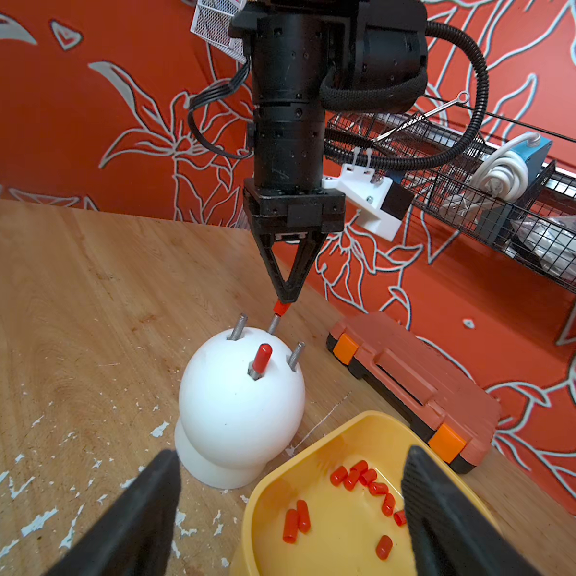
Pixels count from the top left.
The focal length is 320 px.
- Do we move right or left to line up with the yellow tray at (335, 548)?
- right
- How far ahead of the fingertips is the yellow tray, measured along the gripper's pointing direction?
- 97 mm
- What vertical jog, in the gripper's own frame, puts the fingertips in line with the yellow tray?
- down by 243 mm
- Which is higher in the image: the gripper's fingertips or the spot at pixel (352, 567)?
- the gripper's fingertips
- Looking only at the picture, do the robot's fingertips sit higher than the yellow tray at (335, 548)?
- yes
